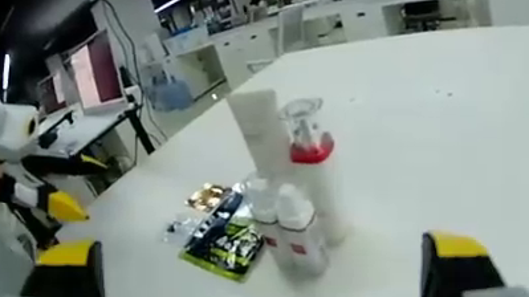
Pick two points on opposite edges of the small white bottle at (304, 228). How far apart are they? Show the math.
Physical size ~ 3.3 cm
Opposite edges: (283, 235), (319, 224)
Size in pixels = sqrt((319 - 283)**2 + (235 - 224)**2) = 38 px
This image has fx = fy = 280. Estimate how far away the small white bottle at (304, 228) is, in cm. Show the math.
Distance from the camera = focal length * physical size / size in pixels = 280 * 3.3 / 38 = 24.3 cm
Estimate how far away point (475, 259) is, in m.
0.066
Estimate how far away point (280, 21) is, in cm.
195.9
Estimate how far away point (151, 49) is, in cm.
384.1
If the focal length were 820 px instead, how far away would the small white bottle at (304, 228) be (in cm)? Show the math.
Distance from the camera = focal length * physical size / size in pixels = 820 * 3.3 / 38 = 71.2 cm
